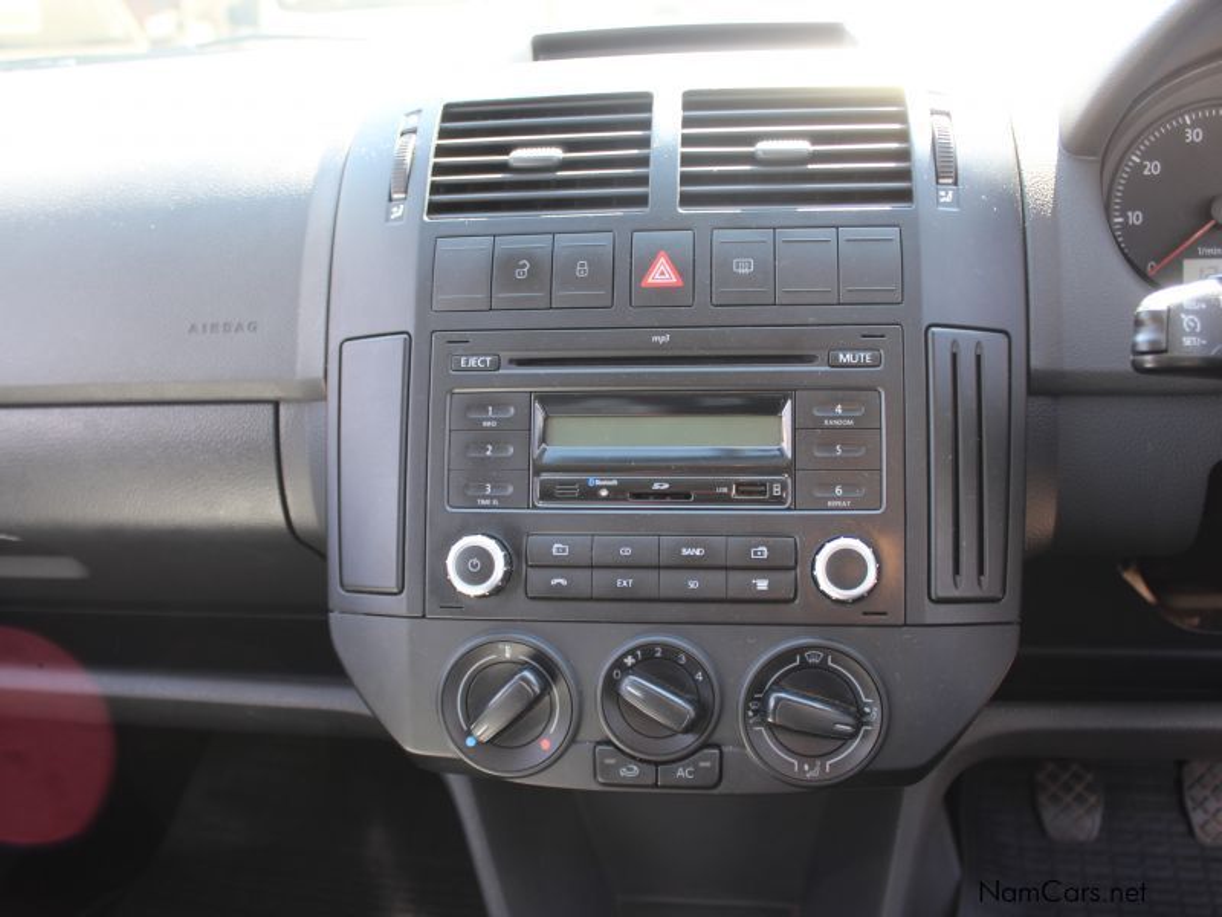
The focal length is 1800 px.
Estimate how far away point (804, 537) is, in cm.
67.7
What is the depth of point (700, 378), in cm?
68.6
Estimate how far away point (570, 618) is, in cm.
68.7
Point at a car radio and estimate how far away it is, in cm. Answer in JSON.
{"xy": [668, 473], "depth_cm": 68.5}
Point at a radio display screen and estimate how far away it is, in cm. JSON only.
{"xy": [665, 433], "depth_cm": 69.1}
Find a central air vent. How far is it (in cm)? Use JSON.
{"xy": [795, 150], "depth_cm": 69.5}
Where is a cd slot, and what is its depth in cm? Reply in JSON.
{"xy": [665, 362], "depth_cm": 69.0}
